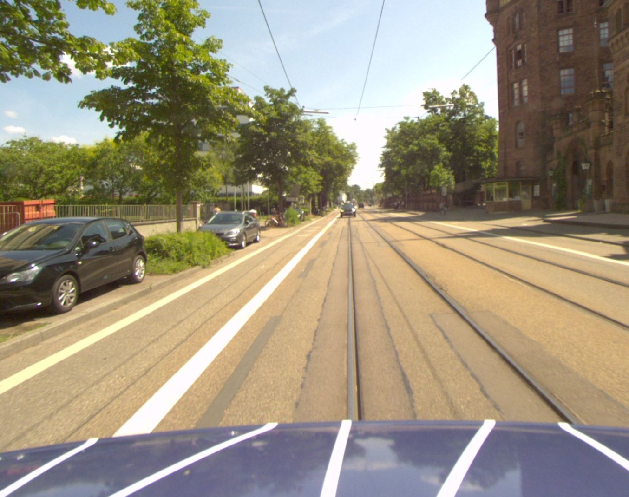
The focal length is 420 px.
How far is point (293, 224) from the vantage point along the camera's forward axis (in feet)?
104

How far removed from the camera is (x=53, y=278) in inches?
262

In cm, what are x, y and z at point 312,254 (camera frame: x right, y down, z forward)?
(0, 16, 1406)

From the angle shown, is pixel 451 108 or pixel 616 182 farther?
pixel 451 108

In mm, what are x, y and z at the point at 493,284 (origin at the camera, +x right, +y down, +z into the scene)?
(3399, 657, 7809)

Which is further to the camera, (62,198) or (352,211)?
(352,211)

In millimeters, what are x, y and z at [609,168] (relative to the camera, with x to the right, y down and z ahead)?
(17796, -4765, 23746)

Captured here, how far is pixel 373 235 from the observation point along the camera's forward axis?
1978 cm

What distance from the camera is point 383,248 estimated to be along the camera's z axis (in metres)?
14.3

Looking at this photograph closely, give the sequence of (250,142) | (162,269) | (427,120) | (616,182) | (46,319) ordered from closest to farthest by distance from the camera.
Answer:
(46,319)
(162,269)
(616,182)
(250,142)
(427,120)

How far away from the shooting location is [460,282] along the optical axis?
26.7 ft

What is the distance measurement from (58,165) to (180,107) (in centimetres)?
2736

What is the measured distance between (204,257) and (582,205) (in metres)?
25.1

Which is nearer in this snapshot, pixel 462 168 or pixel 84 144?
pixel 84 144

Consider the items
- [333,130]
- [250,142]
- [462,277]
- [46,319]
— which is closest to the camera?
[46,319]

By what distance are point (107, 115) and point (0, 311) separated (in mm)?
8168

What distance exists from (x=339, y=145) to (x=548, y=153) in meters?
32.7

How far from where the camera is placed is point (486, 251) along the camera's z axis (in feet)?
40.7

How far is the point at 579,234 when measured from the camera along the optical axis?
1617 cm

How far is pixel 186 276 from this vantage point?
1093 cm

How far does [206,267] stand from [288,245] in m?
6.14

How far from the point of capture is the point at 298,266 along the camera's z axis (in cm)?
1154

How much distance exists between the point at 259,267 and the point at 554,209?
94.5 ft
